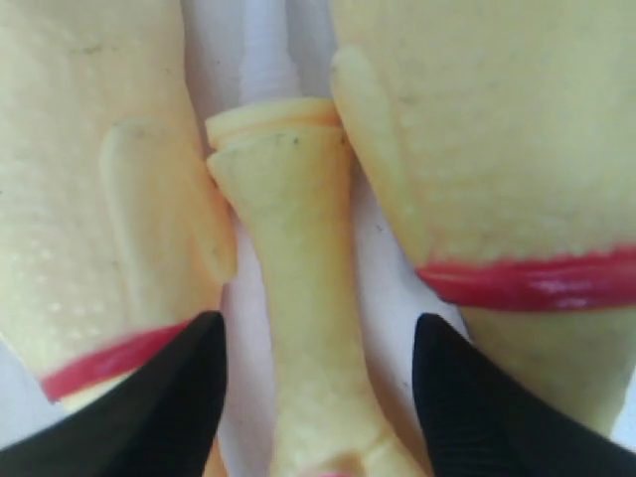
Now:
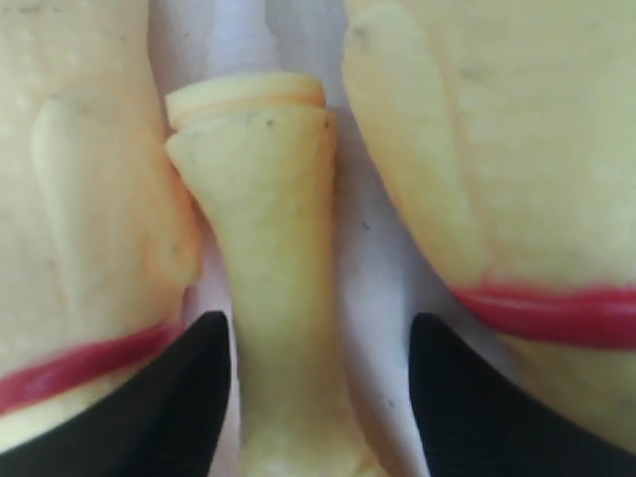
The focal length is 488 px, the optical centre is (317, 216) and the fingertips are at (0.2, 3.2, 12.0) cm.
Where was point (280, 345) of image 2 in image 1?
[308, 331]
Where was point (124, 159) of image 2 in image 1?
[173, 174]
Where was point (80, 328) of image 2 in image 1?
[142, 317]
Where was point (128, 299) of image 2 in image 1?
[180, 293]
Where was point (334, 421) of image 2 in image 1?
[354, 398]
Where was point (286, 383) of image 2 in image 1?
[313, 363]
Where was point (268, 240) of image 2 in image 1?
[296, 241]
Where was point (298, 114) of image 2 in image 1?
[318, 133]
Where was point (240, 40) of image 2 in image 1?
[267, 69]
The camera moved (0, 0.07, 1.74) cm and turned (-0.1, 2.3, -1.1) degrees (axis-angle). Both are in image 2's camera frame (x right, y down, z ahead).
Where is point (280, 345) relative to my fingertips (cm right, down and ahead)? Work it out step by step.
Match in image 1: (308, 331)
Lens distortion: small
With the camera's turn undone = (308, 331) rotated by (0.1, -2.3, 1.1) degrees = (286, 330)
Parallax in y = 330 - 345 = -15 px
Pixels from centre = 330 - 216 = 114 px
Depth = (focal length × move down - pixels from centre × move ahead) / parallax = (488 × 0.07 - 114 × 1.74) / (-15) = (34.16 - 198.36) / (-15) = -164.2 / (-15) = 10.9 cm
Right of the camera = (x - centre x) × depth / focal length = (280 - 317) × 10.9 / 488 = -0.8 cm
Down from the camera = (y - centre y) × depth / focal length = (345 - 216) × 10.9 / 488 = 2.9 cm
Offset = (right, down, depth) - fingertips = (-0.8, 2.9, 10.9) - (0.2, 3.2, 12.0) = (-1.0, -0.3, -1.1) cm
Between the fingers? yes
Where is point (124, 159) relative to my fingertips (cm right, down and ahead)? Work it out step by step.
Match in image 1: (173, 174)
Lens distortion: small
With the camera's turn undone = (173, 174) rotated by (0.1, -2.3, 1.1) degrees = (152, 170)
Parallax in x = 152 - 124 = 28 px
Pixels from centre = 152 - 317 = -165 px
Depth = (focal length × move right - pixels from centre × move ahead) / parallax = (488 × 0 - (-165) × 1.74) / 28 = (0 - (-287.1)) / 28 = 287.1 / 28 = 10.3 cm
Right of the camera = (x - centre x) × depth / focal length = (124 - 317) × 10.3 / 488 = -4.1 cm
Down from the camera = (y - centre y) × depth / focal length = (159 - 216) × 10.3 / 488 = -1.2 cm
Offset = (right, down, depth) - fingertips = (-4.1, -1.2, 10.3) - (0.2, 3.2, 12.0) = (-4.3, -4.4, -1.7) cm
Between the fingers? no
